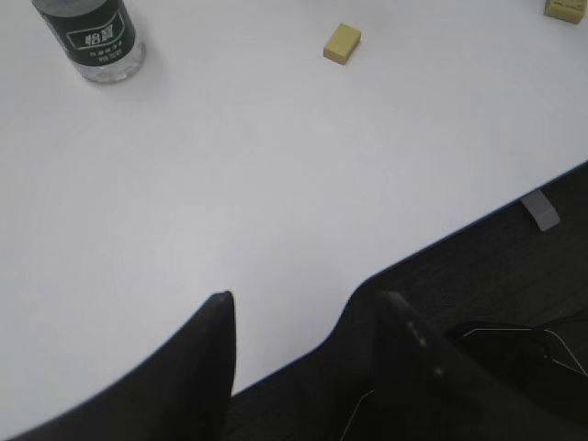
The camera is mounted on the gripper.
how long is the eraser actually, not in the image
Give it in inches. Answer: 1.3 inches
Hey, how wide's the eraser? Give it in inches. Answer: 0.9 inches
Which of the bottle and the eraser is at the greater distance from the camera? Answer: the eraser
